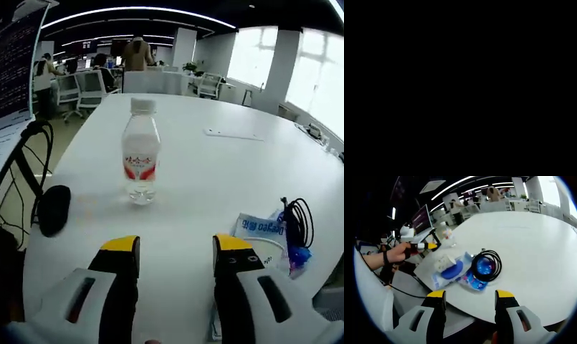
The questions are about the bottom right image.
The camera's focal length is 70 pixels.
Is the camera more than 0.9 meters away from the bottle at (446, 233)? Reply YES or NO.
NO
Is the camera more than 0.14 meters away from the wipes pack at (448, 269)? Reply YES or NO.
YES
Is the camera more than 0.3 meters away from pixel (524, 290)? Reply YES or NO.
NO
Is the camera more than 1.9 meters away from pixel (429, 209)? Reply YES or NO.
YES
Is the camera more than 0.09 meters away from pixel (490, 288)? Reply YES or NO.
YES
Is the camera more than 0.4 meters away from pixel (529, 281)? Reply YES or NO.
NO
